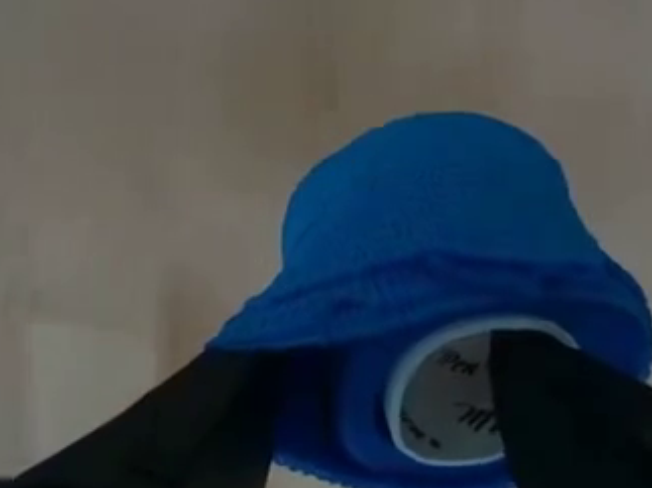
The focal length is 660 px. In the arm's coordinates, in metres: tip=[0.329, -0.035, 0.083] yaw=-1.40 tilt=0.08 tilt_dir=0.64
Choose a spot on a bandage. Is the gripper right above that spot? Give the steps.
Bandage: pixel (451, 305)
Going straight down, the gripper lands at: (383, 351)
Error right in the picture ≈ 0.009 m
Error up in the picture ≈ 0.015 m
Picture right, in the arm's axes = (cos(yaw), sin(yaw)) = (cos(-1.40), sin(-1.40)) = (0.170, -0.985)
Picture up, in the arm's axes = (-sin(yaw), cos(yaw)) = (0.985, 0.170)
Move = error right × picture right + error up × picture up = 0.009 × (0.170, -0.985) + 0.015 × (0.985, 0.170) = (0.016, -0.006) m
Target = tip + move = (0.329, -0.035) + (0.016, -0.006) = (0.345, -0.041) m
Length of the move = √(0.016² + (-0.006)²) = 0.017 m
Lined up (within 0.02 m)? 0.017 < 0.02, so yes
